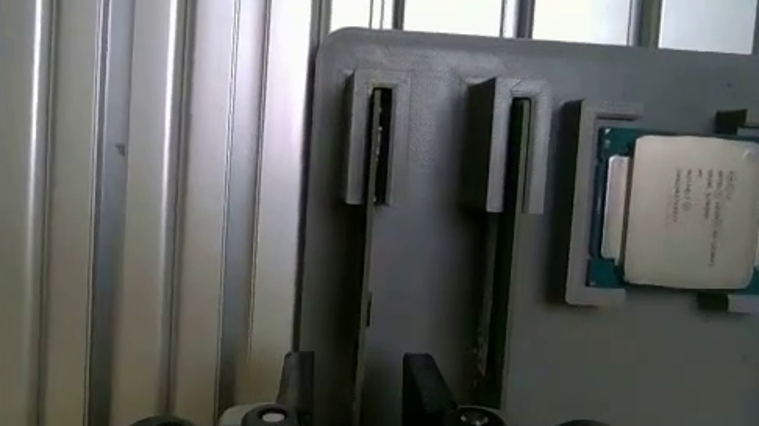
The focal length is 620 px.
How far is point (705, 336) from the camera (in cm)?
18.5
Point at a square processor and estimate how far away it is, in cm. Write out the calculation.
Position in the image: (683, 203)
Endpoints: (680, 288), (690, 137)
Size in pixels = √((690 - 680)² + (288 - 137)²) = 151 px
Real size ≈ 4.2 cm
Depth = focal length × real size / size in pixels = 620 × 4.2 / 151 = 17.2 cm
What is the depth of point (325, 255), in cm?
18.5
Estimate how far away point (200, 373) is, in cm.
19.1
